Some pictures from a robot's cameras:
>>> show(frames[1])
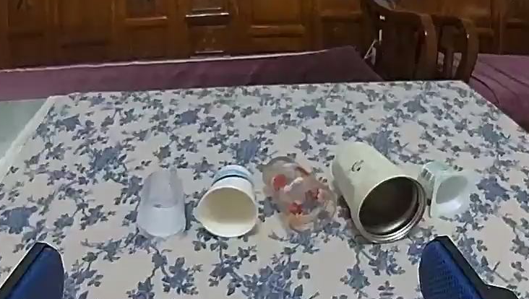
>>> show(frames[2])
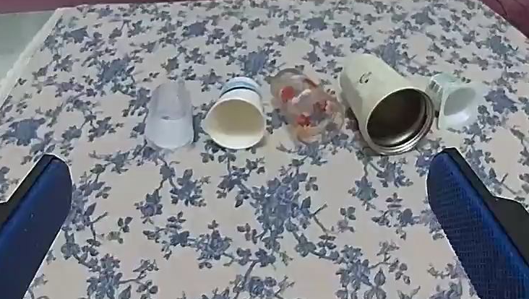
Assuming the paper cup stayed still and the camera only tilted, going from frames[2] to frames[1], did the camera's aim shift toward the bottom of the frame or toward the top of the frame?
Toward the top of the frame.

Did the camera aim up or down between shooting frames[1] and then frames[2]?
Down.

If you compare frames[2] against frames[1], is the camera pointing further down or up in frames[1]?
Up.

